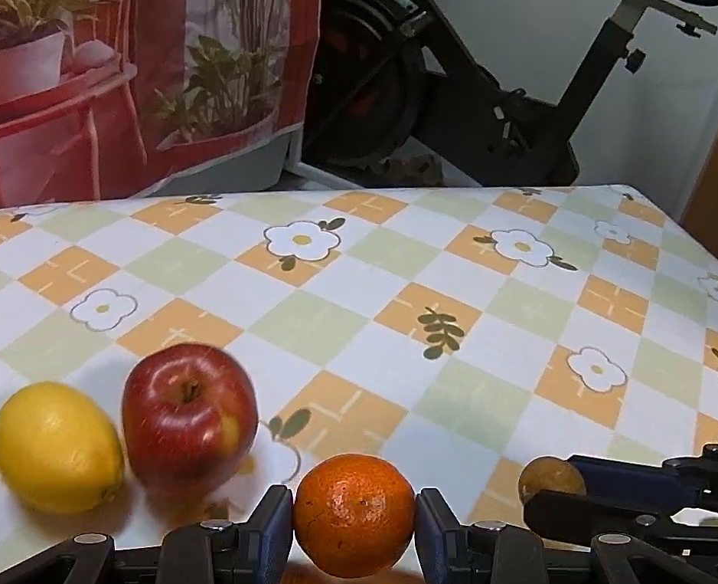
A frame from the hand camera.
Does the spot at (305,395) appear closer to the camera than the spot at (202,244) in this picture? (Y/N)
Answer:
Y
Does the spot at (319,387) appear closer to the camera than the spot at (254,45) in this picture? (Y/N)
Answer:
Y
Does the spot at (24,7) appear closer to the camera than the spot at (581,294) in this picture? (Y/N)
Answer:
N
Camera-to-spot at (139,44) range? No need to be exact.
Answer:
~866 mm
